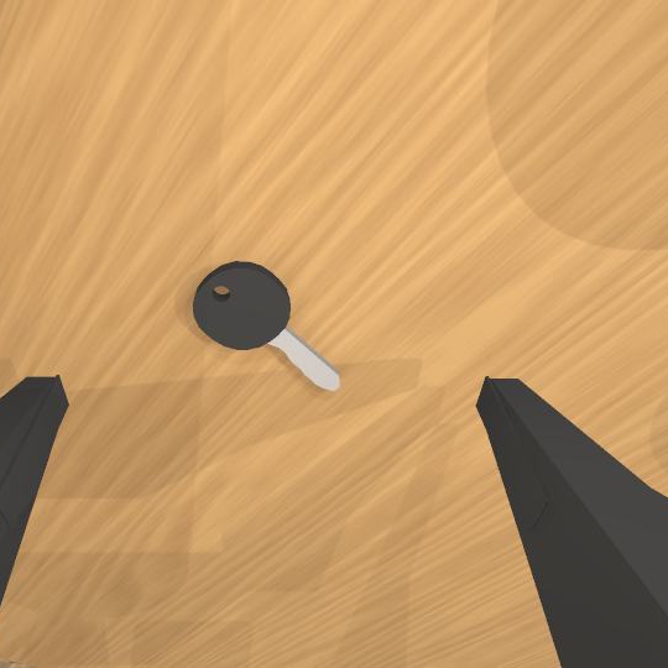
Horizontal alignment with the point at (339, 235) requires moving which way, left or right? Hmm, right.
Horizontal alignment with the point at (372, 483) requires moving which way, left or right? Hmm, right.
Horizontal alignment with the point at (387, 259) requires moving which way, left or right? Hmm, right.
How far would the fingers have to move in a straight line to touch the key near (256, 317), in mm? Looks like 17 millimetres.
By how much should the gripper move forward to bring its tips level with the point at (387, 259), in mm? 12 millimetres or so.
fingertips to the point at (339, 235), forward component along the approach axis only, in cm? Around 1.2 centimetres forward.
